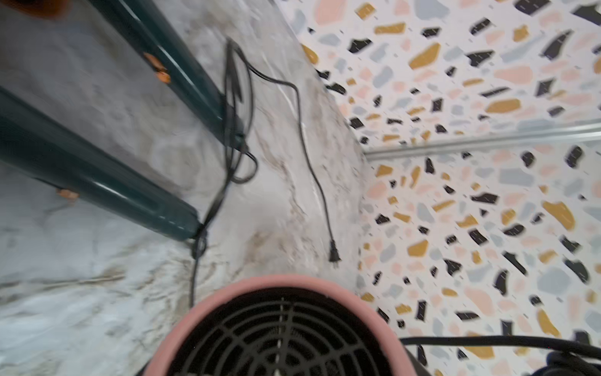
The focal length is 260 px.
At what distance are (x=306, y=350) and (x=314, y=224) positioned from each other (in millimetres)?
438

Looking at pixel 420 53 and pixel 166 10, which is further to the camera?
pixel 420 53

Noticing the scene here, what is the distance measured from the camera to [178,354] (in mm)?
62

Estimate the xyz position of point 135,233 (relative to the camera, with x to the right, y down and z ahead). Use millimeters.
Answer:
(-141, 37, 206)

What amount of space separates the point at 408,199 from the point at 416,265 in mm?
186

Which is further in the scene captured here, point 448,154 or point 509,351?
point 448,154

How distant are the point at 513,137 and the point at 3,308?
3.115 ft

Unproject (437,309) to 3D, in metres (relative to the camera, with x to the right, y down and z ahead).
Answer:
(0.369, 0.312, 0.704)

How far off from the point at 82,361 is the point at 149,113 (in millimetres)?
190

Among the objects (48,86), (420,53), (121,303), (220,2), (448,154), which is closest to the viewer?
(48,86)

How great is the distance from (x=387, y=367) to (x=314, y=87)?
0.509 m

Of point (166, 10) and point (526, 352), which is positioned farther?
point (526, 352)

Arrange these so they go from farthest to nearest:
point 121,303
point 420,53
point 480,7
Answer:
point 420,53
point 480,7
point 121,303

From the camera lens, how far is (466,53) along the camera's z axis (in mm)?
508

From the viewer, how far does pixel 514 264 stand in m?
0.666

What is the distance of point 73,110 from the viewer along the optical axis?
0.174 meters

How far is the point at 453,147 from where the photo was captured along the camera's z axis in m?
0.780

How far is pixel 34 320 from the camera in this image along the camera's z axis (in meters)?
0.147

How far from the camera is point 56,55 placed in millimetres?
168

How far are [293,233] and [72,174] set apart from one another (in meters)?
0.330

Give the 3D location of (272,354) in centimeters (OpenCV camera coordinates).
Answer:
(-0.8, 4.4, 6.9)

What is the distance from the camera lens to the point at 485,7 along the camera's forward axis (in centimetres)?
43.1

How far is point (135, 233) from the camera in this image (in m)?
0.206
